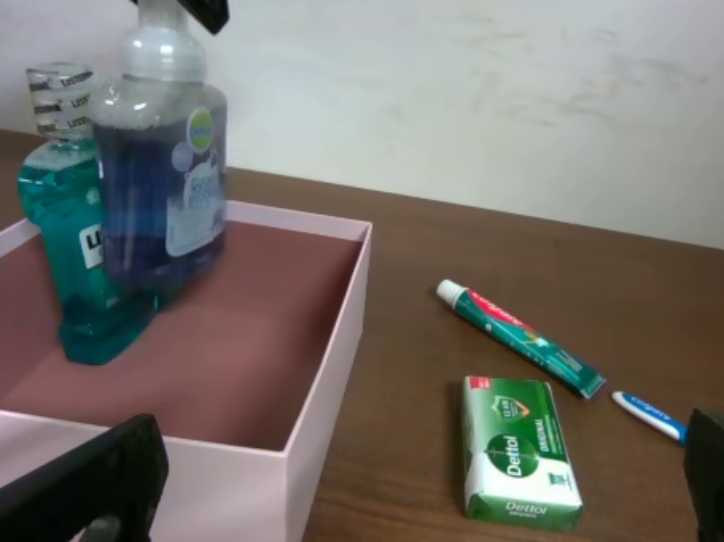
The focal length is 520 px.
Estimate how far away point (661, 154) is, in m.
0.57
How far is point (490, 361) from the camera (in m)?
0.38
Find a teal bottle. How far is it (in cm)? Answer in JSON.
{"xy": [69, 256], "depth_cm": 28.2}
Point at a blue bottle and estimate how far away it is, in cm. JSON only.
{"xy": [155, 178], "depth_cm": 25.5}
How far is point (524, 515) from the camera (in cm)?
25.9
